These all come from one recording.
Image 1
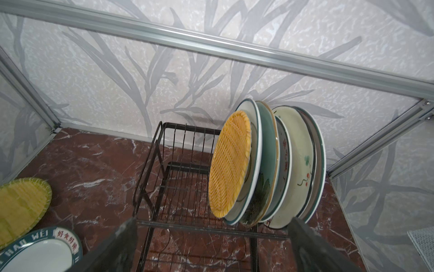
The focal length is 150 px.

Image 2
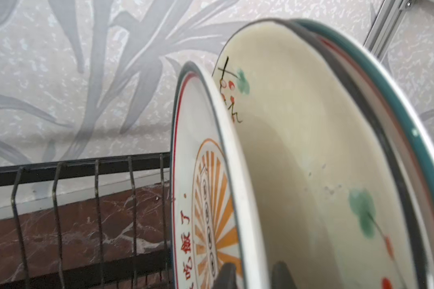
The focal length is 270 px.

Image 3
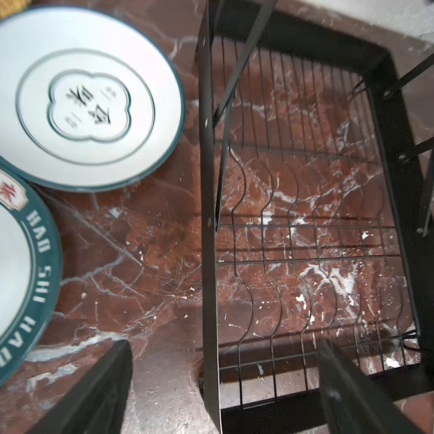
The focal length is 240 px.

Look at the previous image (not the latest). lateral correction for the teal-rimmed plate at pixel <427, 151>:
right
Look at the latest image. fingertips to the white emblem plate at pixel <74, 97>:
0.286 m
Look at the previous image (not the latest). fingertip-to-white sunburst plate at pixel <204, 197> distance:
0.084 m
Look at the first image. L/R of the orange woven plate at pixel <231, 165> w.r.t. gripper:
right
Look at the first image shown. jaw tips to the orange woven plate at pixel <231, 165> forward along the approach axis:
0.153 m
